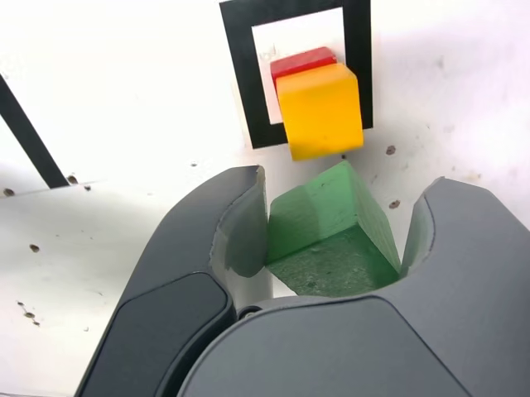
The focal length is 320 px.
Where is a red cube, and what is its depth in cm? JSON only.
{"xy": [300, 62], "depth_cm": 20.2}
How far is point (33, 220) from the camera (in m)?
0.310
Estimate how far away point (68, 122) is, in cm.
25.7
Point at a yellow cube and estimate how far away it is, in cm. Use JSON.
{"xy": [320, 112], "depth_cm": 16.6}
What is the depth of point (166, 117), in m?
0.253
